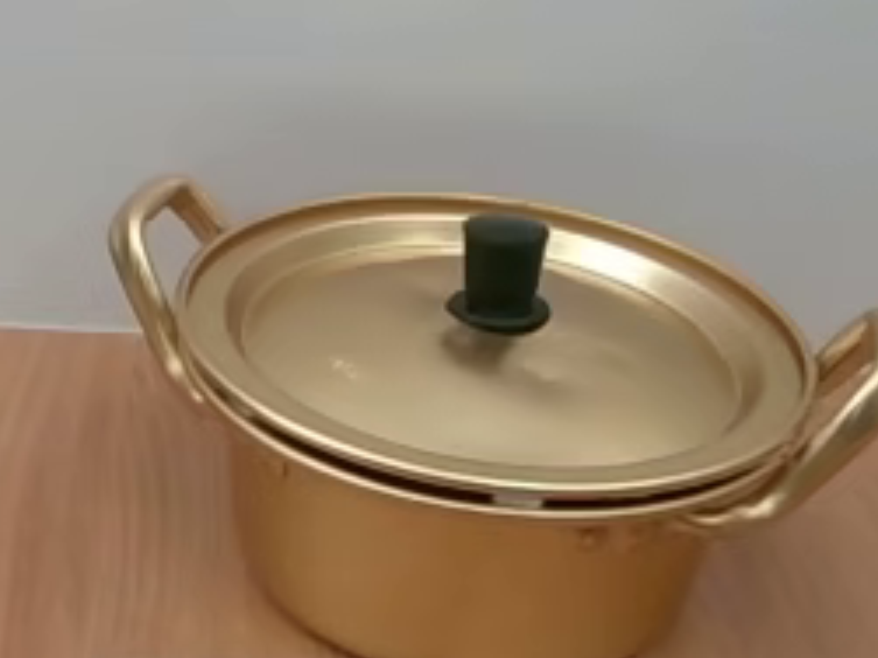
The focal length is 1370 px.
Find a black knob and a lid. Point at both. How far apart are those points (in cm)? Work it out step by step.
Black knob: pixel (505, 246), depth ≈ 34.4 cm
Lid: pixel (477, 344), depth ≈ 34.5 cm
Difference in the image plane ≈ 2.6 cm
Depth difference = 34.5 − 34.4 = 0.1 cm
Distance = √(difference in the image plane² + depth difference²) = √(2.6² + 0.1²) = 2.6 cm
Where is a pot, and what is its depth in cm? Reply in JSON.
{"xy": [498, 414], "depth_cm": 32.0}
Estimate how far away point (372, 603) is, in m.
0.333
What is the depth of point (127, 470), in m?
0.421
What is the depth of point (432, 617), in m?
0.329
